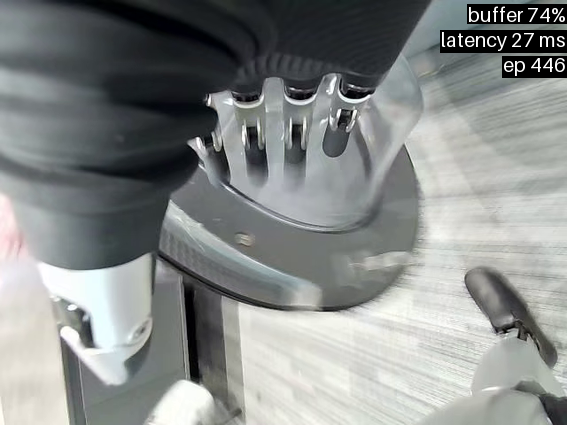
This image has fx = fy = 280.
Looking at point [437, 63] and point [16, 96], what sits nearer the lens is point [16, 96].
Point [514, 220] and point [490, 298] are 15.4 cm apart.
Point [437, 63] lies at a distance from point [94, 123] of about 72.5 cm.
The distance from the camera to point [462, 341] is 58.1 cm.
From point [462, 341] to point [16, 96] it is 74.0 cm.
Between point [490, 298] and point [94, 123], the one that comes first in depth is point [94, 123].
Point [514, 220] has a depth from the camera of 52.1 cm.
